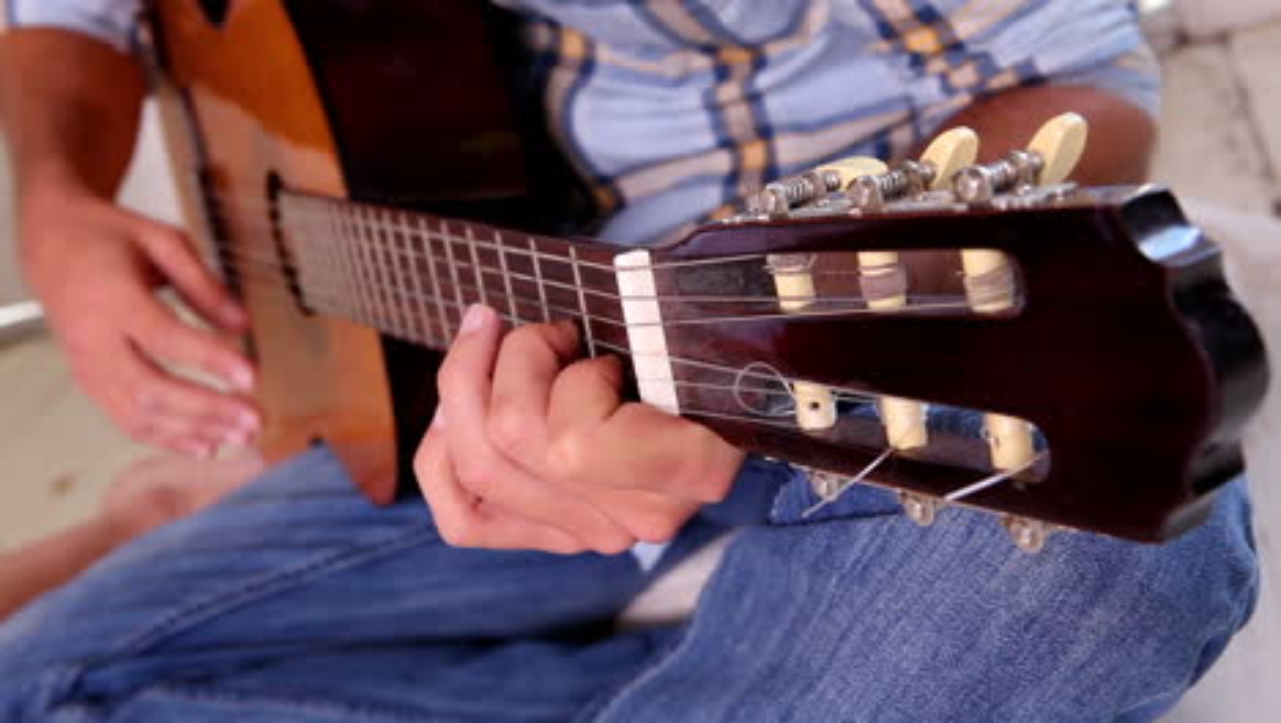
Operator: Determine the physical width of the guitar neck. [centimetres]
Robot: 5.7 cm.
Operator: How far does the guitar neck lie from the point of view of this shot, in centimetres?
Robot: 84.8 cm.
